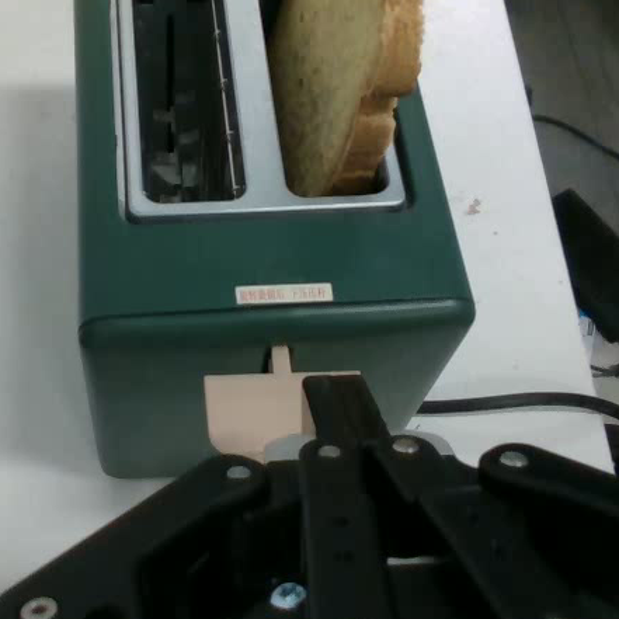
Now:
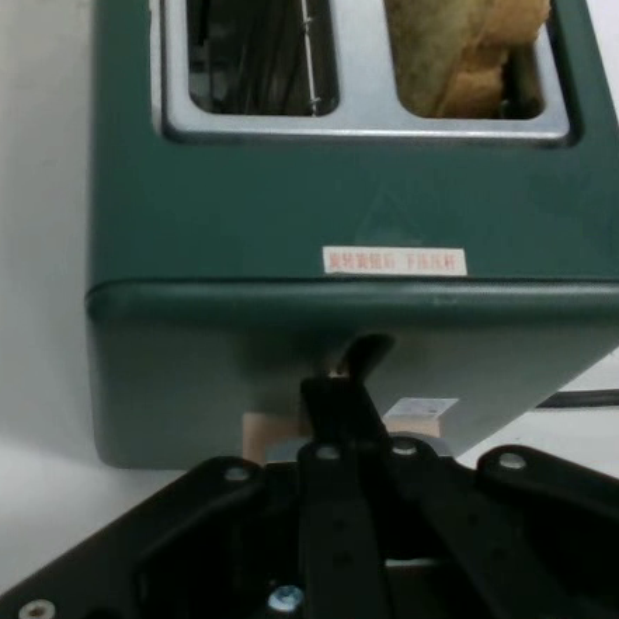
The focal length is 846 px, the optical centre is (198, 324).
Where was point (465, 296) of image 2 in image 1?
[334, 315]
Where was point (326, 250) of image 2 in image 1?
[237, 289]
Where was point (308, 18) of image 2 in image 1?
[229, 131]
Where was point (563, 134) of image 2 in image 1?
[400, 201]
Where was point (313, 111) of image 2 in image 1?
[232, 196]
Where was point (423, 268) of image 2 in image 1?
[304, 298]
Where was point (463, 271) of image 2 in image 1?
[331, 298]
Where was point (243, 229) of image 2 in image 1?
[182, 278]
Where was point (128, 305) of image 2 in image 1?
[106, 333]
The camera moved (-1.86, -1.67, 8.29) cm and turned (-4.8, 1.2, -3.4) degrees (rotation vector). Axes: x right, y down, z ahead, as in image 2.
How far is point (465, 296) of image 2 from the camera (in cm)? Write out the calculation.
Match in image 1: (334, 315)
Lens distortion: small
Without the rotation = (334, 315) rotated by (4.8, -1.2, 3.4) degrees = (319, 252)
Disparity in x = 319 − 465 = -146 px
Pixels from centre = 319 − 198 = 121 px
Depth = (focal length × move right − pixels from centre × move ahead) / disparity = (846 × (-1.86) − 121 × 8.29) / (-146) = (-1573.56 − 1003.09) / (-146) = -2576.65 / (-146) = 17.6 cm
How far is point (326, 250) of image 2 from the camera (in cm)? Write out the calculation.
Match in image 1: (237, 289)
Lens distortion: small
Without the rotation = (237, 289) rotated by (4.8, -1.2, 3.4) degrees = (224, 220)
Disparity in x = 224 − 326 = -102 px
Pixels from centre = 224 − 198 = 26 px
Depth = (focal length × move right − pixels from centre × move ahead) / disparity = (846 × (-1.86) − 26 × 8.29) / (-102) = (-1573.56 − 215.54) / (-102) = -1789.1 / (-102) = 17.5 cm
